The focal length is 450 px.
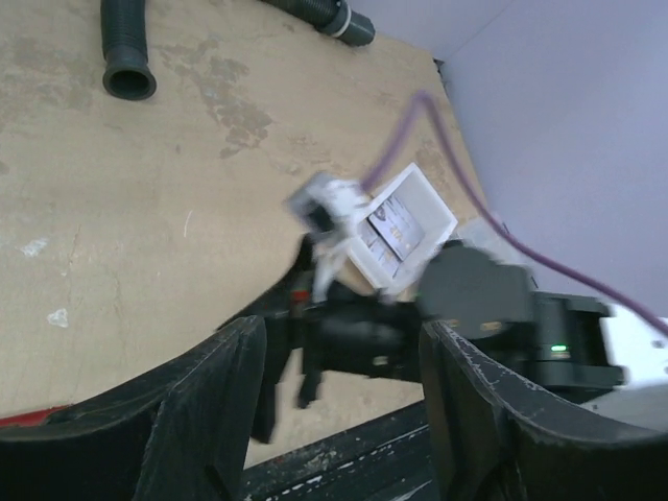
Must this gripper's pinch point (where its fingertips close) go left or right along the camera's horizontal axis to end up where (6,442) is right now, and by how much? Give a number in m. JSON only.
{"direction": "left", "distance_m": 0.033}

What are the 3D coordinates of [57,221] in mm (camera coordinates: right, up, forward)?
(-264, 27, 447)

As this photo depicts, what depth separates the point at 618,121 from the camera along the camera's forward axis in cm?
75.2

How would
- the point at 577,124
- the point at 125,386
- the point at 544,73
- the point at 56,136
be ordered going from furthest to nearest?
the point at 544,73 > the point at 577,124 > the point at 56,136 > the point at 125,386

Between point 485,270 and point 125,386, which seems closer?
point 125,386

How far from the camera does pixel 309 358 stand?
296 millimetres

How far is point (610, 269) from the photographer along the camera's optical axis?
772 mm

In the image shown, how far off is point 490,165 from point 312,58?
1.496 feet

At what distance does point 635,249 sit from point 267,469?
27.07 inches

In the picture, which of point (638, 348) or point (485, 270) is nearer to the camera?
point (485, 270)

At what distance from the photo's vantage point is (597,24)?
77.8 cm

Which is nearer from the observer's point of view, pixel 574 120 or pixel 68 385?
pixel 68 385

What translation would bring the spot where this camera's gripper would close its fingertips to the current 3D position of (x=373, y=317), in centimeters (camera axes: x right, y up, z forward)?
(2.4, -1.9, 15.0)

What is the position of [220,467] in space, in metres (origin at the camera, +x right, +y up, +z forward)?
(-0.026, -0.050, 0.104)

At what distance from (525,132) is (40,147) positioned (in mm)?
827

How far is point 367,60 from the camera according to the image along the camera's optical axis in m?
0.859

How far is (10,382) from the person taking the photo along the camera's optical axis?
0.383 m

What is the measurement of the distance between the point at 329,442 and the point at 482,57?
869mm

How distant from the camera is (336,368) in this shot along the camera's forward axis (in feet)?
1.008

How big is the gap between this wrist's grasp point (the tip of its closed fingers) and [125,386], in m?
0.072

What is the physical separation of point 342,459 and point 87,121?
0.474m

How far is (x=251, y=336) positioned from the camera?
0.422 ft

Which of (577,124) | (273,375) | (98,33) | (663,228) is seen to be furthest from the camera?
(577,124)

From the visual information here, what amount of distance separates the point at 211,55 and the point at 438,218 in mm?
407

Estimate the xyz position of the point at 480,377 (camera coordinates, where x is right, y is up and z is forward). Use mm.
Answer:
(31, -27, 91)

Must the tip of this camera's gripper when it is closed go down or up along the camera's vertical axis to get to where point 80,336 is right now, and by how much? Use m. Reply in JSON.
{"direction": "down", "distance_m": 0.053}

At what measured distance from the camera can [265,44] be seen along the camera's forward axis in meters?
0.707
